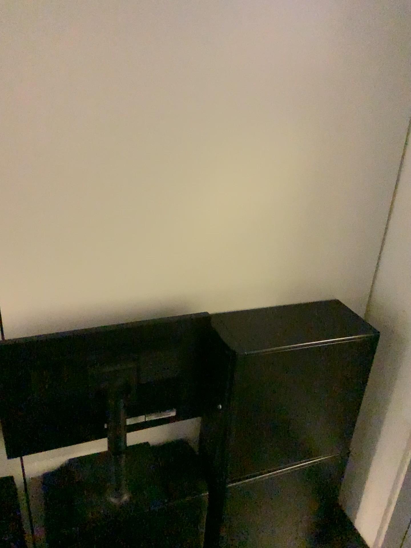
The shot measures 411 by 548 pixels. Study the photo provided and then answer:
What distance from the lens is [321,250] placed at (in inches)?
54.9

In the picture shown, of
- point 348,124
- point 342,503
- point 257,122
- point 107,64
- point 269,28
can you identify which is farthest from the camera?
point 342,503

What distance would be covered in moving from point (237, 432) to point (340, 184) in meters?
0.81

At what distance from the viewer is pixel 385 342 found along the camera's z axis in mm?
1485

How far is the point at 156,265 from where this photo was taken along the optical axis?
1227mm

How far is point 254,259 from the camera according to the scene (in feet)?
4.34

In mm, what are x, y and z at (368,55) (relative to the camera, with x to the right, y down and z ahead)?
(425, -552, 1185)

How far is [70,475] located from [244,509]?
1.82 feet

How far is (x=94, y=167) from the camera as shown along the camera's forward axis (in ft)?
3.50

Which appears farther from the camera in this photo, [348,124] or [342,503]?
[342,503]

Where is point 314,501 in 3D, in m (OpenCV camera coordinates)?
(0.38, 0.81, 1.59)

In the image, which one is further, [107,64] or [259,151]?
[259,151]

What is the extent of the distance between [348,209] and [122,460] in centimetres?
101

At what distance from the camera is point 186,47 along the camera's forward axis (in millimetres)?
1026

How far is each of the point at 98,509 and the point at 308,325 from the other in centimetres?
81

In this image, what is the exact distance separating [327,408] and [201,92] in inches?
42.3

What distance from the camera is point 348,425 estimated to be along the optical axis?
168cm

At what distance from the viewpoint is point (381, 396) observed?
5.01ft

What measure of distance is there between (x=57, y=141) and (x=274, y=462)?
116cm

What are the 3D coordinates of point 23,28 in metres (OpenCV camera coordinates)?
(-0.36, -0.48, 0.91)

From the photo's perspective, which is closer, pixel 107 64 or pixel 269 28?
pixel 107 64

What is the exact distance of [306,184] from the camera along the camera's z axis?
4.19ft

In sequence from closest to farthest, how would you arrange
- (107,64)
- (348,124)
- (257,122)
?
(107,64), (257,122), (348,124)
